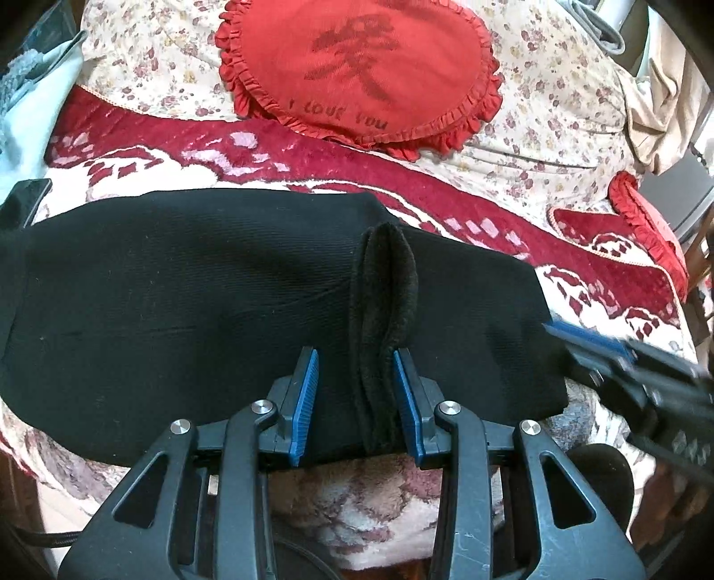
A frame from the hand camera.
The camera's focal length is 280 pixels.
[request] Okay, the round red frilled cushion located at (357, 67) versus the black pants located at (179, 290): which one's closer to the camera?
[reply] black pants
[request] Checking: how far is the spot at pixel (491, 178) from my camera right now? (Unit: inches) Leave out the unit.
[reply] 17.8
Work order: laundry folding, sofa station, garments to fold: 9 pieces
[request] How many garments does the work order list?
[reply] 9 pieces
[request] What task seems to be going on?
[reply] A dark garment is being folded with grippers.
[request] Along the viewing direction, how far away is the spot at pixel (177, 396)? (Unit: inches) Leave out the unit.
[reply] 3.8
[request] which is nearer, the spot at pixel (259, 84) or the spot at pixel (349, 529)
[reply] spot at pixel (349, 529)
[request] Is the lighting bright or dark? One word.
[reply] Bright
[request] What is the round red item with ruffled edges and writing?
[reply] A cushion
